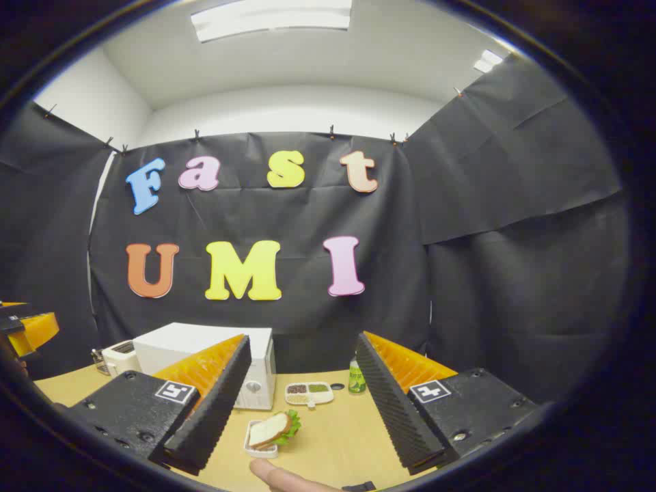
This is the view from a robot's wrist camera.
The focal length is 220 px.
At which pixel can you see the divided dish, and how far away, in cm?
(309,393), 58.3 centimeters
